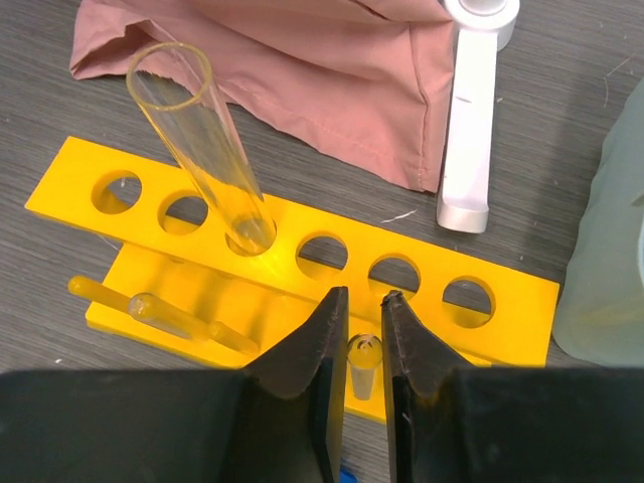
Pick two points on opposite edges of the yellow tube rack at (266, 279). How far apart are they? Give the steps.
Real span ≈ 22.7 cm
Edges: (27, 202), (545, 356)
Apparent span = √((545 - 27)² + (356 - 202)²) = 540 px
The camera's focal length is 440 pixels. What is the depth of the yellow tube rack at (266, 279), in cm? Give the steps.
Depth = focal length · real span / apparent span = 440 · 22.7 / 540 = 18.5 cm
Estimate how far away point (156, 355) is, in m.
0.252
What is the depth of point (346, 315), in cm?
12.4
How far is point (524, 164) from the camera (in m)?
0.304
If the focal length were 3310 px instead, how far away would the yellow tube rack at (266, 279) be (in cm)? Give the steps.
Depth = focal length · real span / apparent span = 3310 · 22.7 / 540 = 139.1 cm
